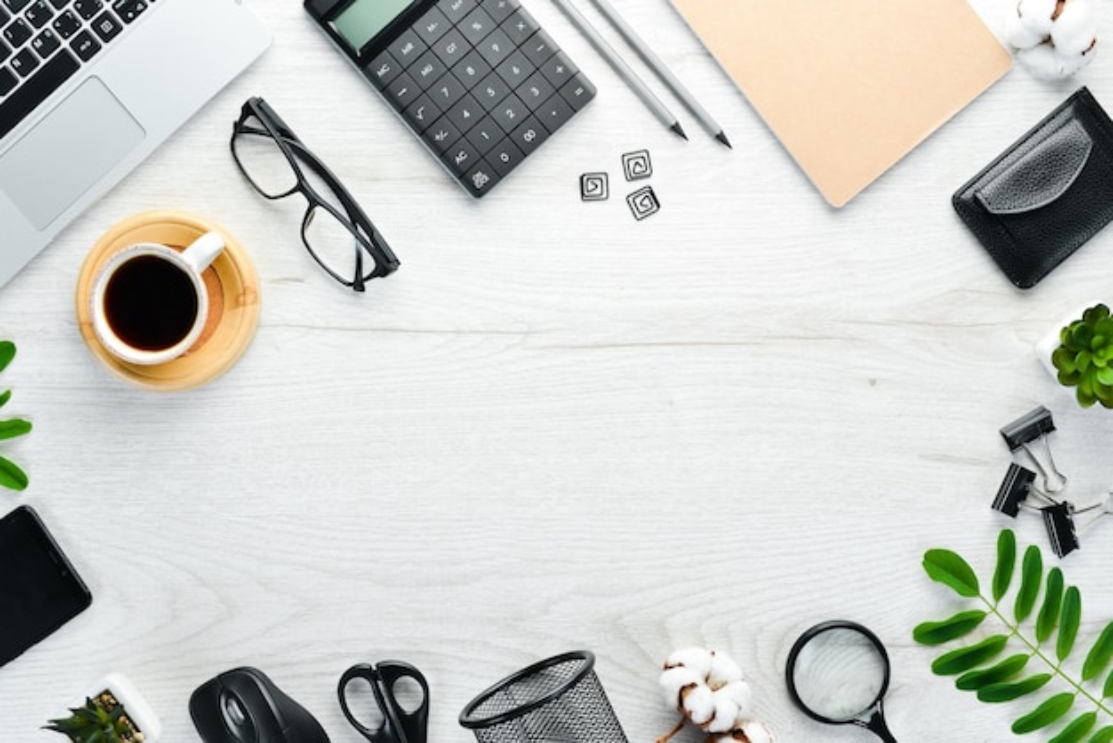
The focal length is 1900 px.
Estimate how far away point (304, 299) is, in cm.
121.6
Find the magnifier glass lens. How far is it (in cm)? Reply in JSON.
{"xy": [840, 674], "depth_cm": 123.3}
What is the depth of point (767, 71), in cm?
121.4
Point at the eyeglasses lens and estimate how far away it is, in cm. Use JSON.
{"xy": [264, 159], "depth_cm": 121.0}
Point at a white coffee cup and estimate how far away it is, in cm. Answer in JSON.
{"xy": [152, 299], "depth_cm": 116.0}
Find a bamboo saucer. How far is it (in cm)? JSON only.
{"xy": [221, 310], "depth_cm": 119.8}
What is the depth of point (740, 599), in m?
1.235
